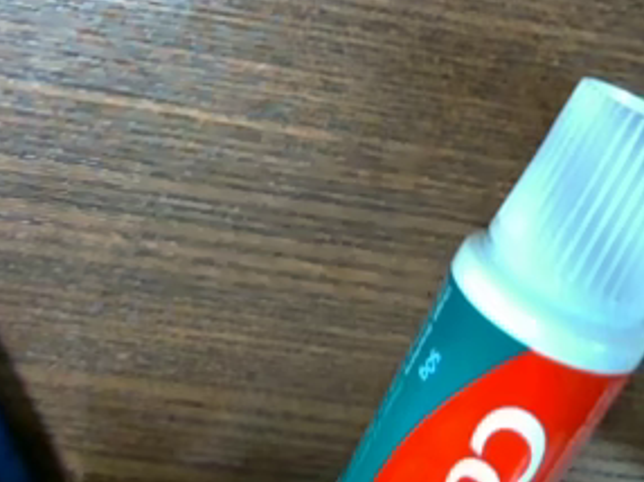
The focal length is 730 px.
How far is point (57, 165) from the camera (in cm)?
8.2
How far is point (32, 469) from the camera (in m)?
0.098
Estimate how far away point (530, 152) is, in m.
0.082
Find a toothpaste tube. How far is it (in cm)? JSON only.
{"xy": [530, 347], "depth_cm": 6.8}
